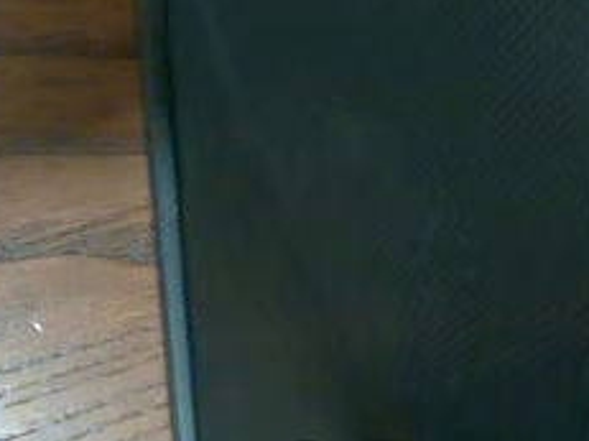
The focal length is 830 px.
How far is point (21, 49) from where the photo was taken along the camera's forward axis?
10.7 centimetres

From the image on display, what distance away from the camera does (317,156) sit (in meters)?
0.090

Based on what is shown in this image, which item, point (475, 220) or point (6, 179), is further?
point (6, 179)

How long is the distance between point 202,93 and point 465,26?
47 millimetres

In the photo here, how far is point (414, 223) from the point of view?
0.080 m

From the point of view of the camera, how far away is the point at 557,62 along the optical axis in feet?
0.206

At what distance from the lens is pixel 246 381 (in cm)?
11.7

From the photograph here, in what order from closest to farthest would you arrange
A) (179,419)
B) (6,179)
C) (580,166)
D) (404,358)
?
(580,166) < (404,358) < (6,179) < (179,419)

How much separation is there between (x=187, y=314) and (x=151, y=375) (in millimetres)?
11

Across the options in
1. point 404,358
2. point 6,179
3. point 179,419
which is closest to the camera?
point 404,358

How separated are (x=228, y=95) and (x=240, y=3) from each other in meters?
0.012

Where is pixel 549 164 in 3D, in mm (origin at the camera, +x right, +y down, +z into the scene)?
(21, -5, 66)

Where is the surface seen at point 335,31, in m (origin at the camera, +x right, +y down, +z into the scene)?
(0.004, -0.019, 0.083)

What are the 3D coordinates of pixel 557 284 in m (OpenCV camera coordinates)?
(0.022, 0.005, 0.068)

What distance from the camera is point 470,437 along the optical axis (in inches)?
3.16

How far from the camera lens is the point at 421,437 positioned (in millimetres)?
86

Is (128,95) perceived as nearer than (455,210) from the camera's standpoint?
No

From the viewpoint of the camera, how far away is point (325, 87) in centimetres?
8.6

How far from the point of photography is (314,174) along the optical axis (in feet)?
0.298

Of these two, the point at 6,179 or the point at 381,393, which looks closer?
the point at 381,393

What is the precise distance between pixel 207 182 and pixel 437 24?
0.050 meters

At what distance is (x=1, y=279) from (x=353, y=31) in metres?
0.062
